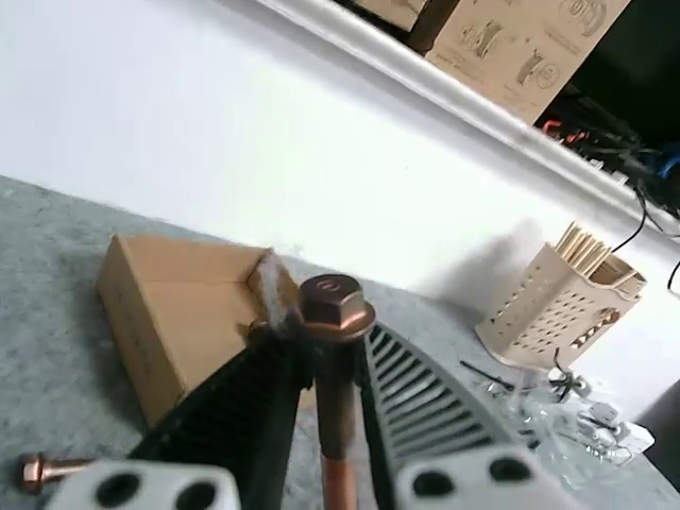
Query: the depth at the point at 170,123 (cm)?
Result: The camera is 45.0 cm from the point at 170,123.
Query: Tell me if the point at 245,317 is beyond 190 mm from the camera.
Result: yes
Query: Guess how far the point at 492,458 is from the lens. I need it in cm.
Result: Close to 7.9 cm.
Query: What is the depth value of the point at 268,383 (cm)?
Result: Its depth is about 10.6 cm.
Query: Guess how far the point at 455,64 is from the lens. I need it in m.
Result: Depth: 0.498 m.
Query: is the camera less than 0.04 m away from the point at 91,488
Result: no
